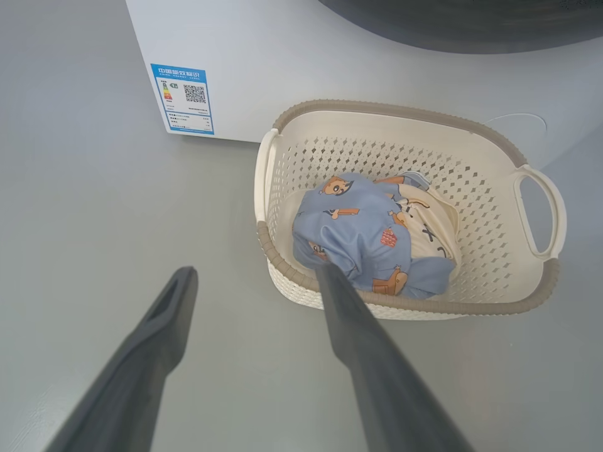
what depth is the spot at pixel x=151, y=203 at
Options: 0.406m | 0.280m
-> 0.406m
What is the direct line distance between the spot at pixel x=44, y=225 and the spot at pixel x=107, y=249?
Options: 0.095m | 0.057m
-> 0.095m
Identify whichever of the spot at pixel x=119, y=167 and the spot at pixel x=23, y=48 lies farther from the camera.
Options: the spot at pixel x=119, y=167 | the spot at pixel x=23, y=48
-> the spot at pixel x=23, y=48
